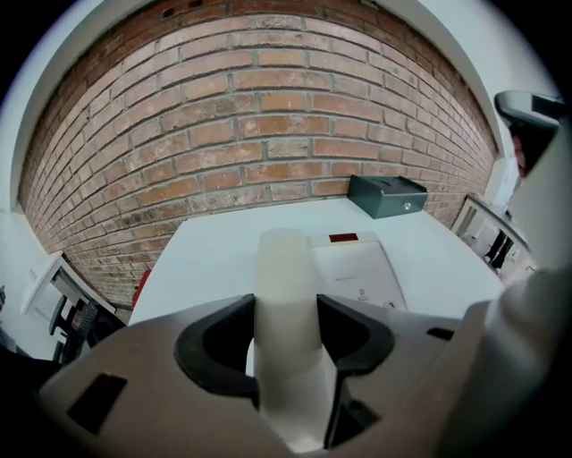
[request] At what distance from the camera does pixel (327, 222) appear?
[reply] 0.332 m
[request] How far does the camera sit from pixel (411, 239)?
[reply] 0.263 m
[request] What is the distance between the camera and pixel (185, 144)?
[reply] 0.260 m
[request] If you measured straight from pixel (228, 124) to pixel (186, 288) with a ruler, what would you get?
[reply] 0.363 m
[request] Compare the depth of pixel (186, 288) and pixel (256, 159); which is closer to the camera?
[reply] Pixel (186, 288)
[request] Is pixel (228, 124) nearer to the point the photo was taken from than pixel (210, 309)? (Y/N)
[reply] N
